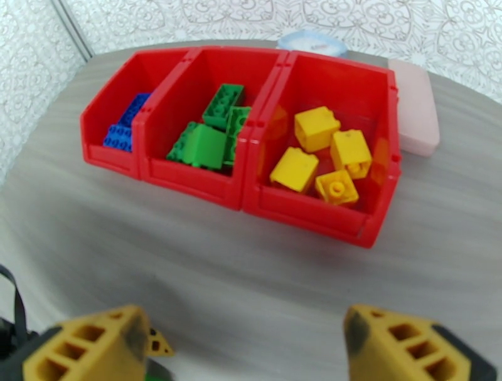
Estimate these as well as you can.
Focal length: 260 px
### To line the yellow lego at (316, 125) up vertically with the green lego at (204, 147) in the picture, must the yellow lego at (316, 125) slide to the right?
no

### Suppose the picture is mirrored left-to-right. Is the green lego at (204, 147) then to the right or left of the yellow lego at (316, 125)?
right

